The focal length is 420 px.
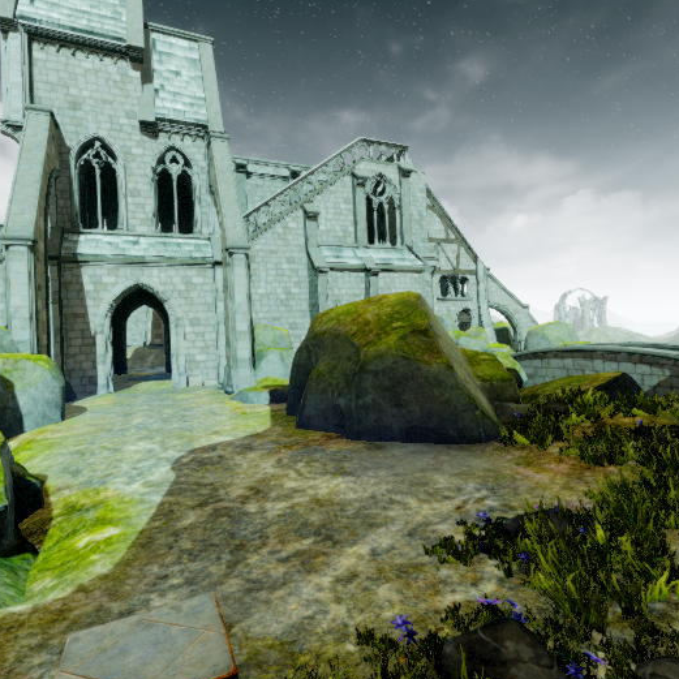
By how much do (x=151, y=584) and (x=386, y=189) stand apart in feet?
81.5

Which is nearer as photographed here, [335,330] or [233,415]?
[335,330]

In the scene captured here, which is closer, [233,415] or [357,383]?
[357,383]

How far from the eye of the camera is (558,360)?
22.1 meters

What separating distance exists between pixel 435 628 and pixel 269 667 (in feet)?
3.90

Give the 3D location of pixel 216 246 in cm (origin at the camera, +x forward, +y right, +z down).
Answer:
(2001, -585, -449)

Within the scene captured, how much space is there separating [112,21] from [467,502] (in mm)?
24734

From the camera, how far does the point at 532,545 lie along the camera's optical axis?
3883 millimetres

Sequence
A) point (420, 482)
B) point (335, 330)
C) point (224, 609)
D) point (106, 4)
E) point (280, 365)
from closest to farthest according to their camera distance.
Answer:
point (224, 609) < point (420, 482) < point (335, 330) < point (280, 365) < point (106, 4)

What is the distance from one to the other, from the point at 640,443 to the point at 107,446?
1005cm

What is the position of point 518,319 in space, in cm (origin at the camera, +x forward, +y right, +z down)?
(3412, 1484, -168)

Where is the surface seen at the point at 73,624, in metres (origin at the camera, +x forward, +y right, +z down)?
(3.49, -2.11, 2.26)

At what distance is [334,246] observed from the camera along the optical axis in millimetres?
23649

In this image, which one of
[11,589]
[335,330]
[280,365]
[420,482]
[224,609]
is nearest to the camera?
[224,609]

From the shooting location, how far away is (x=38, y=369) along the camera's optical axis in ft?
39.9

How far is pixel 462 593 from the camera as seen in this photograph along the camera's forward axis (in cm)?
353

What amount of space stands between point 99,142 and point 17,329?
33.0 feet

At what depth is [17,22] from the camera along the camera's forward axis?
16964mm

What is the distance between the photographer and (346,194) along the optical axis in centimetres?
2434

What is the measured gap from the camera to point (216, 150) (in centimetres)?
1899

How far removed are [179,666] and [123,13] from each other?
26.0 metres

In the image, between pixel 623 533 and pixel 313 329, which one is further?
pixel 313 329

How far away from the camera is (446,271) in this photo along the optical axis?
31.2 m
